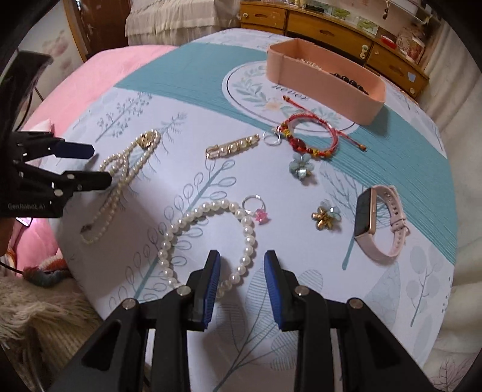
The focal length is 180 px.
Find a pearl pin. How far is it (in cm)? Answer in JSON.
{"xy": [232, 146], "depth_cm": 16.3}
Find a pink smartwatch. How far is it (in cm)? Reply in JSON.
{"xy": [380, 220], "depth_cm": 14.0}
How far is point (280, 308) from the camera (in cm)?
7.1
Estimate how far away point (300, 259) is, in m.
0.129
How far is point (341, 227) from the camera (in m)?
0.138
